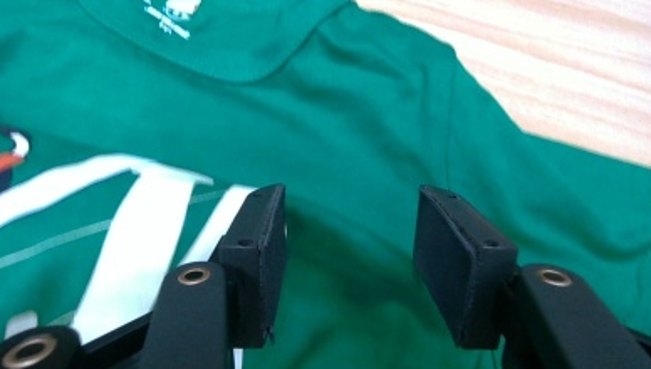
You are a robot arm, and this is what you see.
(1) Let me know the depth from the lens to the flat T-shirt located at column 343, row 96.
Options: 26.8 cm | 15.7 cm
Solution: 15.7 cm
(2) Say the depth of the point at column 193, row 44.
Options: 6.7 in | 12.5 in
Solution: 6.7 in
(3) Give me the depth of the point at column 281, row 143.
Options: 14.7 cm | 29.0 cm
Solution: 14.7 cm
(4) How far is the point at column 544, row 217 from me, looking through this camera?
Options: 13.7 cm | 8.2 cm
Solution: 13.7 cm
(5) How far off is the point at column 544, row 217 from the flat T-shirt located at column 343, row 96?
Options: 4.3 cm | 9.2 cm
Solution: 9.2 cm
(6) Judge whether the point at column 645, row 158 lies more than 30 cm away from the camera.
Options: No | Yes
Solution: No
